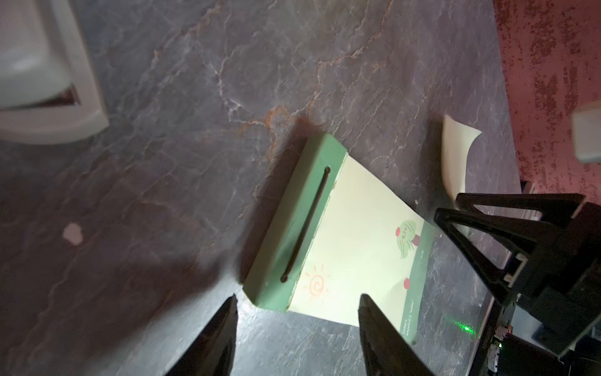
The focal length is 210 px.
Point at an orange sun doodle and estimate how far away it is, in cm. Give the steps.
Pixel: (315, 287)
Edges: (303, 290), (329, 274)
Apparent span = sqrt((329 - 303)^2 + (290 - 274)^2) = 31 px
Actual span: about 1.8 cm
Distance from the camera = focal length * actual span / apparent span = 210 * 1.8 / 31 = 12.2 cm
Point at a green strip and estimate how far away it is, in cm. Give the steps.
Pixel: (268, 293)
Edges: (275, 213), (316, 229)
Apparent span = sqrt((316 - 275)^2 + (229 - 213)^2) = 44 px
Actual span: about 2.4 cm
Distance from the camera = focal length * actual span / apparent span = 210 * 2.4 / 44 = 11.5 cm
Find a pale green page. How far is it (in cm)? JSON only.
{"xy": [357, 260], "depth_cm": 13.9}
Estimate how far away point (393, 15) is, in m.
0.169
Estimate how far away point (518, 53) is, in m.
0.330
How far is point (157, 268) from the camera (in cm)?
9.4
